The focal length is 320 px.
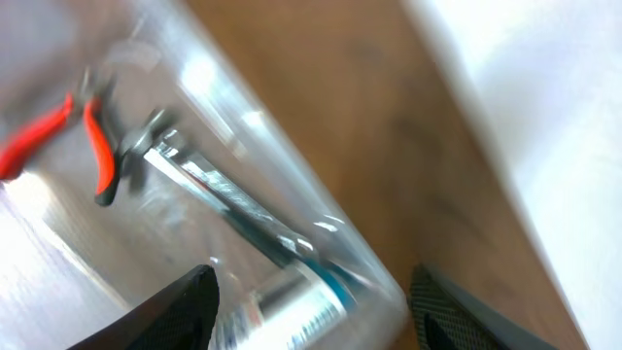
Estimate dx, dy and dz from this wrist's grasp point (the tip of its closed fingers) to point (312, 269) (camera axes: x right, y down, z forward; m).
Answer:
(0.004, 0.046, 0.171)

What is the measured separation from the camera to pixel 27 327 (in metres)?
0.241

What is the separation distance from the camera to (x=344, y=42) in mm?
316

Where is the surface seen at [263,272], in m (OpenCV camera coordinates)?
(-0.041, 0.093, 0.295)

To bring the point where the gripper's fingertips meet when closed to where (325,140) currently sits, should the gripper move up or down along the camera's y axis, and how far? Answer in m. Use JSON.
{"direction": "up", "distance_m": 0.068}

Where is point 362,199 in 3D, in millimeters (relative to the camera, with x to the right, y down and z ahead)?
(56, 27, 324)

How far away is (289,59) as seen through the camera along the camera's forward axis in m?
0.300

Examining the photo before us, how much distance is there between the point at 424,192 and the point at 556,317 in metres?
0.267

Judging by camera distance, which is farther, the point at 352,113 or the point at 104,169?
the point at 352,113

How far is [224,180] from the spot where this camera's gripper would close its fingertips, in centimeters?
20.5

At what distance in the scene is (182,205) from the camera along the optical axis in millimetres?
273

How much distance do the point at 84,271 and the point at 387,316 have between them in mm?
287

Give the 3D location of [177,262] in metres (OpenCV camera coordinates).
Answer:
(-0.113, 0.077, 0.273)

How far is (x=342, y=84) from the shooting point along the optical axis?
1.037 ft

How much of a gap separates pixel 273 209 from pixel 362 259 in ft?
0.354

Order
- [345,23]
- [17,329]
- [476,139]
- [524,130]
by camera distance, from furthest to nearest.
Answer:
[476,139]
[524,130]
[345,23]
[17,329]

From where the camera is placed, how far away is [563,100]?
0.983 ft

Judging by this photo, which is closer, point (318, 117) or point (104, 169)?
point (104, 169)

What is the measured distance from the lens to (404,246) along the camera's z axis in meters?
0.340

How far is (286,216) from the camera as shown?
301mm

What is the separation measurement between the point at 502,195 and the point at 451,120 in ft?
0.384

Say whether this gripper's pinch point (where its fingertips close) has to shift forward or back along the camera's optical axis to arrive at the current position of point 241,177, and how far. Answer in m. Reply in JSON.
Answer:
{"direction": "forward", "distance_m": 0.193}

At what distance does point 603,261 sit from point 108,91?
0.516 meters

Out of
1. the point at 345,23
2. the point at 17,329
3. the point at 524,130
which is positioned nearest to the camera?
the point at 17,329

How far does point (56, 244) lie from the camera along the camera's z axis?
0.246 m

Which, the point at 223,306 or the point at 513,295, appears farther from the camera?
the point at 513,295

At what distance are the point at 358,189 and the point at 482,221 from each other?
16.8 cm
